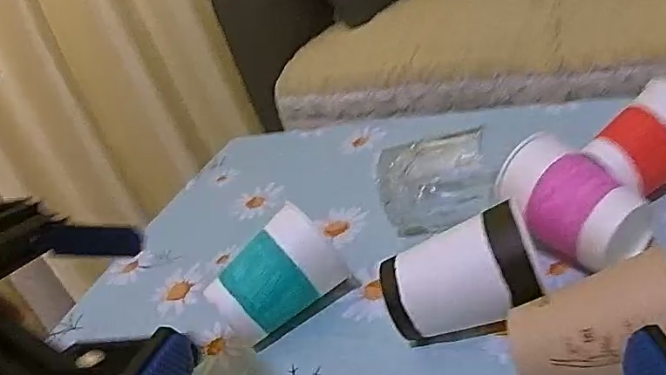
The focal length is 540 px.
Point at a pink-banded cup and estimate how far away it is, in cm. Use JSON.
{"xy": [572, 210], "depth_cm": 31.4}
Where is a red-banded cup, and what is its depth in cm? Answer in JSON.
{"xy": [650, 132], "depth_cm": 34.7}
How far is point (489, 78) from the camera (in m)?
0.86
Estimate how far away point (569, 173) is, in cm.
32.7
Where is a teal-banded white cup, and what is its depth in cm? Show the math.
Pixel: (277, 273)
Endpoints: (229, 323), (324, 240)
Span in the image = sqrt((324 - 229)^2 + (323 - 240)^2) = 126 px
Actual span ≈ 8.8 cm
Depth = focal length * actual span / span in the image = 540 * 8.8 / 126 = 37.7 cm
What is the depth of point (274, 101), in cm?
108.2
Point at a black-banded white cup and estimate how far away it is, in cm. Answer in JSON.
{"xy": [463, 284], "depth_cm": 29.5}
